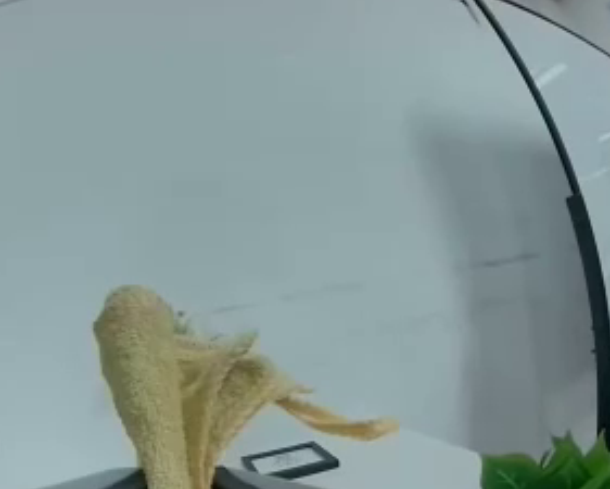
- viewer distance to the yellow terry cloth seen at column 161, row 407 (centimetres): 9
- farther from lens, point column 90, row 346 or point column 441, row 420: point column 441, row 420
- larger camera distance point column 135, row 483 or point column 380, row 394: point column 380, row 394
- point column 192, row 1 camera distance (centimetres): 89
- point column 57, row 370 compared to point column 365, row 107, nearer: point column 57, row 370
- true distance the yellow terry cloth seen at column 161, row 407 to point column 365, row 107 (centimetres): 99
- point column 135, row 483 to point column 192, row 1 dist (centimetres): 119
